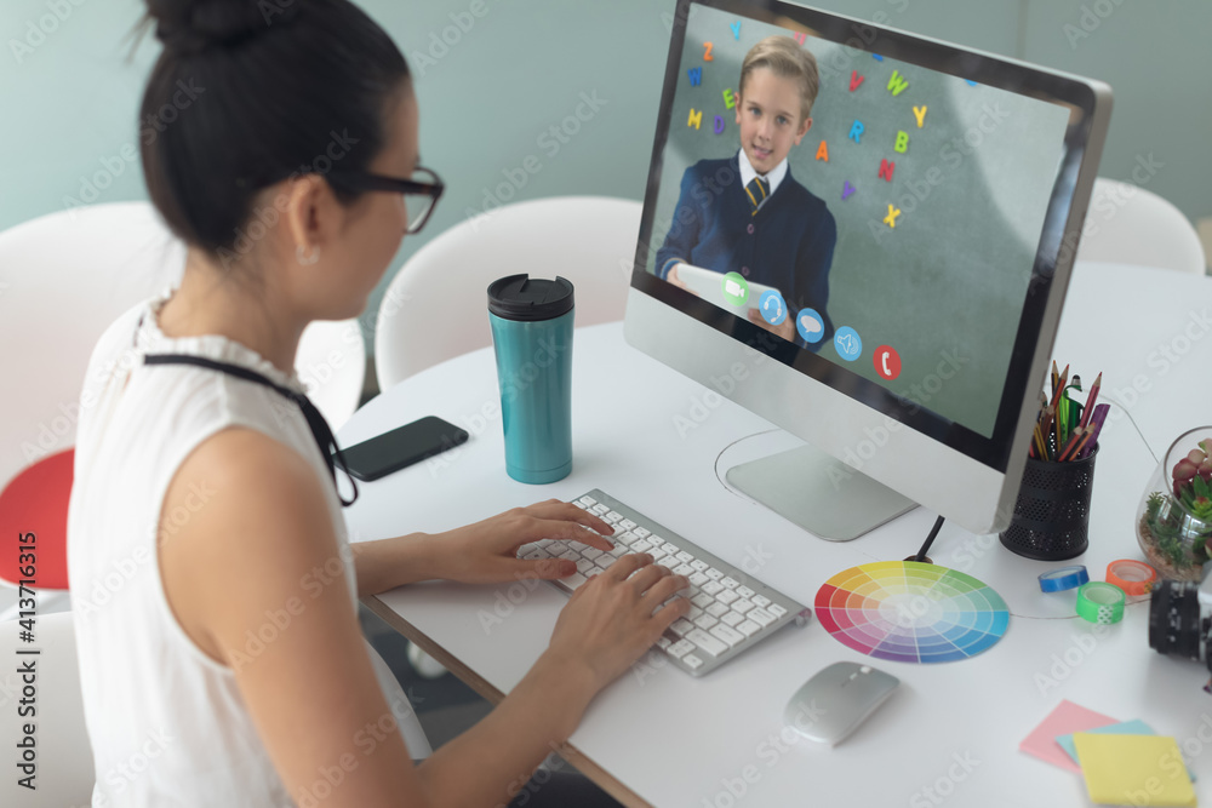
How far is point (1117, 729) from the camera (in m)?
0.862
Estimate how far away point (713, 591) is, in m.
1.035
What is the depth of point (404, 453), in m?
1.354
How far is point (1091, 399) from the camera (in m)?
1.062
